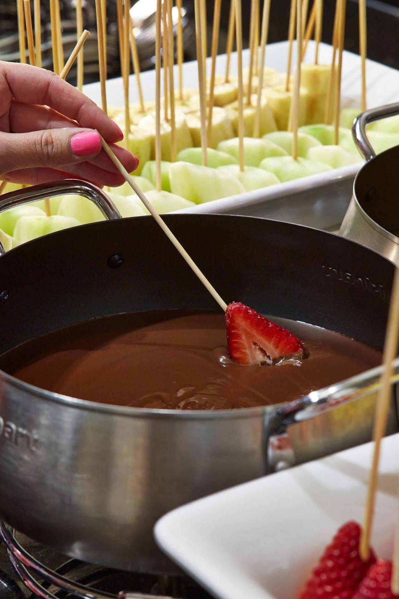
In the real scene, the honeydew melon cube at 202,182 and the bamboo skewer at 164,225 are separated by 0.24 m, point to point.
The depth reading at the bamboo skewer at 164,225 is 0.56 m.
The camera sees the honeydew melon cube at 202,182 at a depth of 0.79 m.
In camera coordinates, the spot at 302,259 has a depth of 0.60 m.
